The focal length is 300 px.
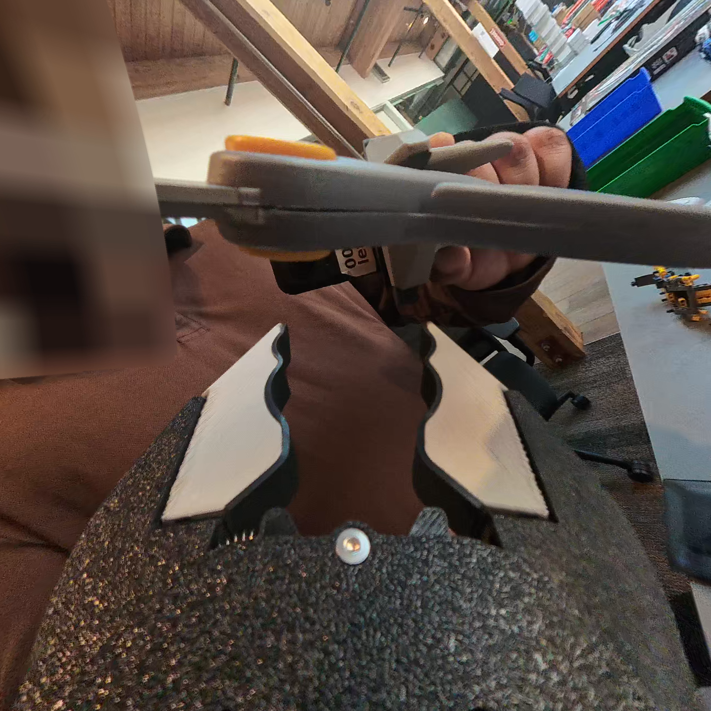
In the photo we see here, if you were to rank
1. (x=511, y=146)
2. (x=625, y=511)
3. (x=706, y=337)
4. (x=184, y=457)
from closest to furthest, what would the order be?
(x=184, y=457)
(x=511, y=146)
(x=706, y=337)
(x=625, y=511)

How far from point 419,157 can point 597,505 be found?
0.308 feet

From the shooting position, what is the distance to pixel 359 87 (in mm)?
4681

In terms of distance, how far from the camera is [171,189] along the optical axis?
4.0 cm

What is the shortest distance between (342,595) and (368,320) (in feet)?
1.16

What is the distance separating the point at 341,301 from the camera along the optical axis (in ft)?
1.25

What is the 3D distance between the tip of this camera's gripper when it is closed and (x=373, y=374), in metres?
0.18

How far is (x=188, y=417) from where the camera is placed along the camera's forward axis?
83 mm

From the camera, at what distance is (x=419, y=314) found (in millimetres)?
417

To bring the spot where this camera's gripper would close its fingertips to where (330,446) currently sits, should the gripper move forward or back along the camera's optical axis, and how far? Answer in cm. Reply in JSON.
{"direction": "forward", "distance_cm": 11.3}

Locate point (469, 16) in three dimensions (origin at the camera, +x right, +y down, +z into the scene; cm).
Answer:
(175.9, -524.4, 460.9)

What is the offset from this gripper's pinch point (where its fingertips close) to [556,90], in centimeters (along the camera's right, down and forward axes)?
(181.2, -237.0, 253.2)

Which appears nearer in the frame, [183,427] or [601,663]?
[601,663]

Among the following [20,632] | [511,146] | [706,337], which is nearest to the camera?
[511,146]

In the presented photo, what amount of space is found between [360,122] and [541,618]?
4.894 feet

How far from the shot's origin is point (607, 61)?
2.34 m

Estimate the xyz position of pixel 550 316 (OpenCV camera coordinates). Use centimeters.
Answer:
(93.9, -18.6, 143.4)

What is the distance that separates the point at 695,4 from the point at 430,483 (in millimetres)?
2043

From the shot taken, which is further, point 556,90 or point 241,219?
point 556,90

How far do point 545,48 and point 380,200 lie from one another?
19.116 ft

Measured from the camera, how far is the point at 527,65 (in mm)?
4093

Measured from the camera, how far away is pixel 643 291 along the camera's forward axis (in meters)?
0.63

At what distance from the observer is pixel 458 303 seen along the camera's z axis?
30.9 cm

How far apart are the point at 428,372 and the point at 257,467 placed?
0.06m

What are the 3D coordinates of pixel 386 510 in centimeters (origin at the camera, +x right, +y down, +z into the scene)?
(2.6, 13.2, 25.3)

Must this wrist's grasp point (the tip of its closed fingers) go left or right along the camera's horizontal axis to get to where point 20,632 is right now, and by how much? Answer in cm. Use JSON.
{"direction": "left", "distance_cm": 24.3}

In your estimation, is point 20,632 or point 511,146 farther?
point 20,632
